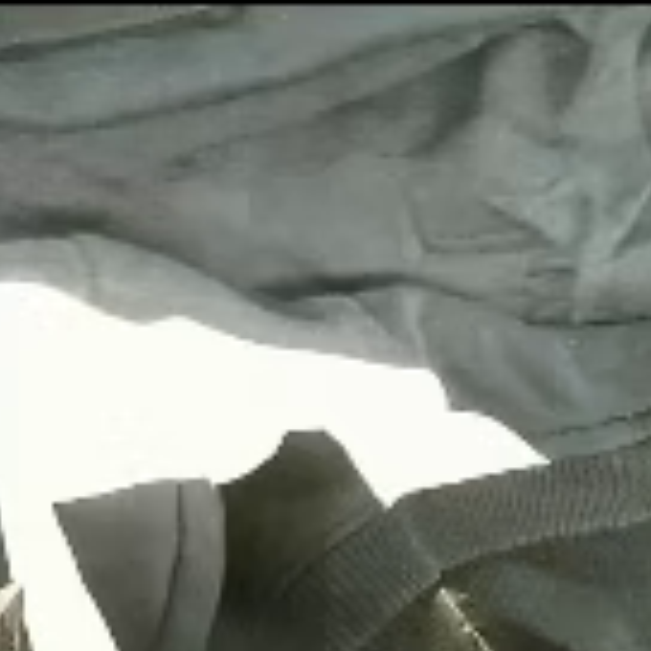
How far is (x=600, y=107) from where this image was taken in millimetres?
269

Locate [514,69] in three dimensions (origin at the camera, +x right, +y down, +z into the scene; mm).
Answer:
(41, -56, 263)

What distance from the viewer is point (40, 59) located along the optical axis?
21.6cm

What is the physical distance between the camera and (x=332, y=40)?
240 mm

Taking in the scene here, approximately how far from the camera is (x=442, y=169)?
260mm

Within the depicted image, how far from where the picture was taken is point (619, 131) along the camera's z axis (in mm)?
271

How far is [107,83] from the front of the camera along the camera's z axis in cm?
22.1

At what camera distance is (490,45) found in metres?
0.26

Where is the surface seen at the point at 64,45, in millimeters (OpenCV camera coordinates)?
(-49, -53, 218)

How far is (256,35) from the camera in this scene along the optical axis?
232 millimetres

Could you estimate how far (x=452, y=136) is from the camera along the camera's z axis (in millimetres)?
260

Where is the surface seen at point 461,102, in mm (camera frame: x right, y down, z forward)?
(29, -48, 261)
